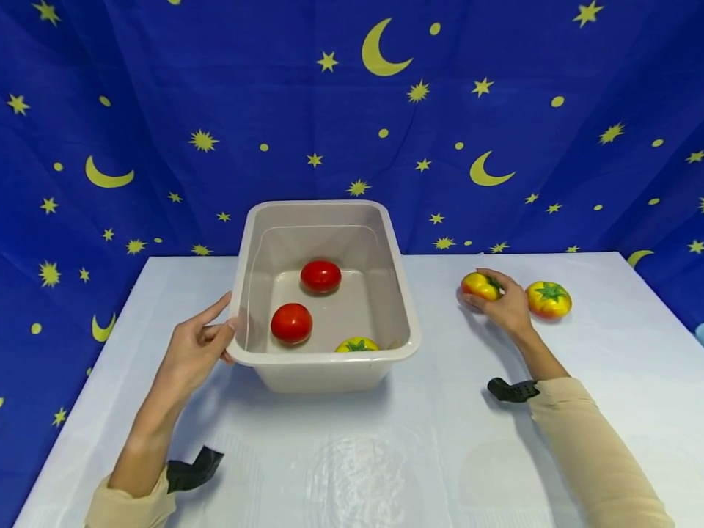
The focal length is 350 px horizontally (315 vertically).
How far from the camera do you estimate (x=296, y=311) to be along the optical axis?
0.557 metres

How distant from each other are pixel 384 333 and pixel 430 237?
0.255 m

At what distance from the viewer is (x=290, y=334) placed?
0.549 metres

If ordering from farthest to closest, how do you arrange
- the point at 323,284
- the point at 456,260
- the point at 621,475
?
1. the point at 456,260
2. the point at 323,284
3. the point at 621,475

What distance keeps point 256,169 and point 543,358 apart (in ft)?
1.725

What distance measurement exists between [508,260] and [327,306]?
15.76 inches

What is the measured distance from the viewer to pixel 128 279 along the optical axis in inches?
25.26

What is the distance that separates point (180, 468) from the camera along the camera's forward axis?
347mm

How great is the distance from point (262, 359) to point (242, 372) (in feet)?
0.608

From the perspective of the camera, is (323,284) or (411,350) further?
(323,284)

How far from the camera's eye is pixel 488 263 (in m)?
0.750

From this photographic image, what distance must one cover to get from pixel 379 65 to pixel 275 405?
545 mm

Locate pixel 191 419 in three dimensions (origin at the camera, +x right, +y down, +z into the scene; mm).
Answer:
(-228, 246, 474)

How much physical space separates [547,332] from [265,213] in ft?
1.771

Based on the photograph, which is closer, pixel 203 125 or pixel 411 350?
pixel 411 350

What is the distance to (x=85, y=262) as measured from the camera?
1.714 feet

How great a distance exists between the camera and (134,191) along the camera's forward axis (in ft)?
1.876

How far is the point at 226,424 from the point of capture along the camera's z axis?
474 millimetres

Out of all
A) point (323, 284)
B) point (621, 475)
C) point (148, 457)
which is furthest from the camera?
point (323, 284)

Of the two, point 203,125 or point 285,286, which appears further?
point 285,286

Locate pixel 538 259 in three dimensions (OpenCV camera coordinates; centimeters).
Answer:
(38.7, -1.0, 76.2)

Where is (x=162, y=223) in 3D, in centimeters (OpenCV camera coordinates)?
(-36.2, -8.6, 63.5)

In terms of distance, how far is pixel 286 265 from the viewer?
680mm
